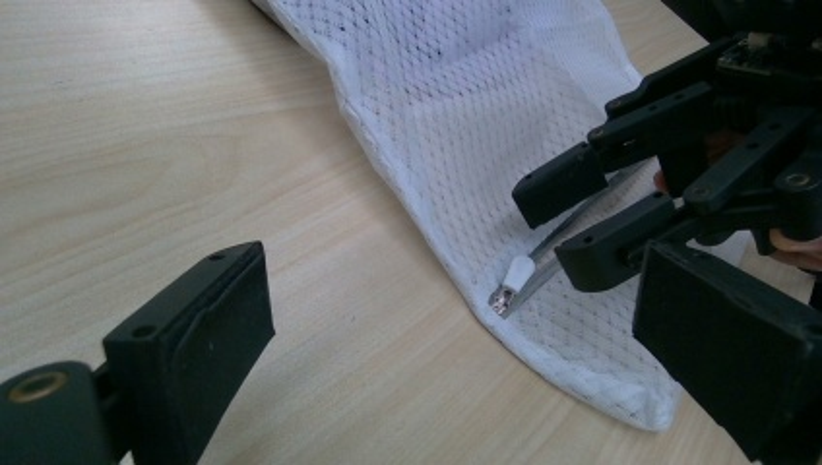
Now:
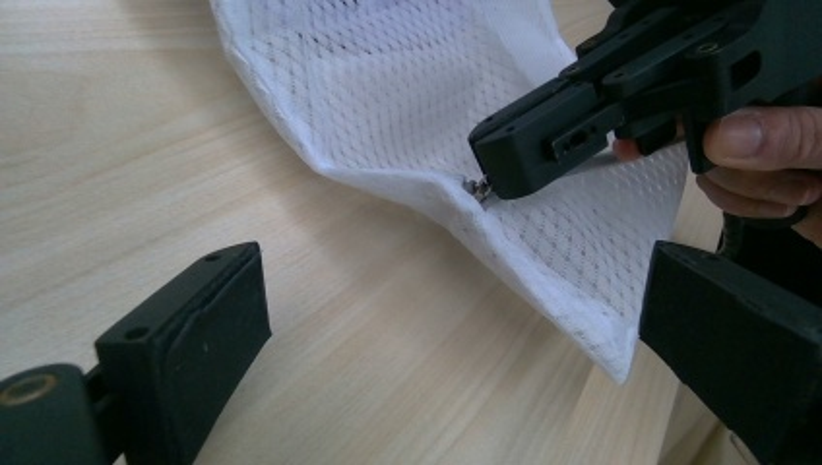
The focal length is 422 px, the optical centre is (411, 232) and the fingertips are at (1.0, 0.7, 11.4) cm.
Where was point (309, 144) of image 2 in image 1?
[406, 184]
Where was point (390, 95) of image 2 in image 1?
[472, 133]
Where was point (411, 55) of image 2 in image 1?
[489, 96]
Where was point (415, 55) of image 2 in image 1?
[492, 95]
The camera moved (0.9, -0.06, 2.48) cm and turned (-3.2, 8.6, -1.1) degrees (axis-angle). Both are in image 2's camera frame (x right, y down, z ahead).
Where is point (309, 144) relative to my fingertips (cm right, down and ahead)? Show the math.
In image 1: (406, 184)
Lens distortion: small
Corrected for the turn = (406, 184) rotated by (3.2, -8.6, 1.1) degrees = (343, 158)
Parallax in x = 343 − 309 = 34 px
Pixels from centre = 343 − 411 = -68 px
Depth = (focal length × move right − pixels from centre × move ahead) / parallax = (422 × 0.9 − (-68) × 2.48) / 34 = (379.8 − (-168.64)) / 34 = 548.44 / 34 = 16.1 cm
Right of the camera = (x − centre x) × depth / focal length = (309 − 411) × 16.1 / 422 = -3.9 cm
Down from the camera = (y − centre y) × depth / focal length = (144 − 232) × 16.1 / 422 = -3.4 cm
Offset = (right, down, depth) − fingertips = (-3.9, -3.4, 16.1) − (1.0, 0.7, 11.4) = (-4.9, -4.1, 4.7) cm
Between the fingers? no
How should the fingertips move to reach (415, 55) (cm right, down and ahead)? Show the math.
In image 1: (492, 95)
Lens distortion: small
Corrected for the turn = (492, 95) rotated by (3.2, -8.6, 1.1) degrees = (431, 72)
Parallax in y = 72 − 55 = 17 px
Pixels from centre = 72 − 232 = -160 px
Depth = (focal length × move down − pixels from centre × move ahead) / parallax = (422 × (-0.06) − (-160) × 2.48) / 17 = (-25.32 − (-396.8)) / 17 = 371.48 / 17 = 21.9 cm
Right of the camera = (x − centre x) × depth / focal length = (415 − 411) × 21.9 / 422 = 0.2 cm
Down from the camera = (y − centre y) × depth / focal length = (55 − 232) × 21.9 / 422 = -9.2 cm
Offset = (right, down, depth) − fingertips = (0.2, -9.2, 21.9) − (1.0, 0.7, 11.4) = (-0.8, -9.9, 10.5) cm
Between the fingers? no
